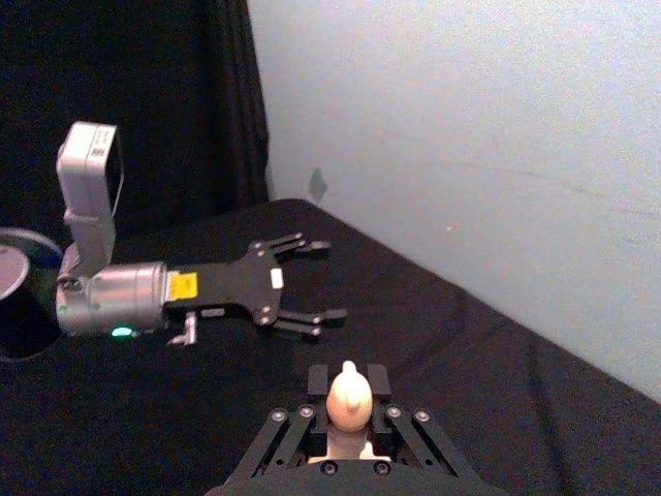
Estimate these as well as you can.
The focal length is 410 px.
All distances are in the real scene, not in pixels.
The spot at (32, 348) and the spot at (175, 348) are 17.2 centimeters apart.
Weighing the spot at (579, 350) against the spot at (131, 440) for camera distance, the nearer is the spot at (131, 440).
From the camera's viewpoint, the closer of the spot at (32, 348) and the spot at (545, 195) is the spot at (32, 348).
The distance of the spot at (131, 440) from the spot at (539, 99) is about 50.4 centimeters.
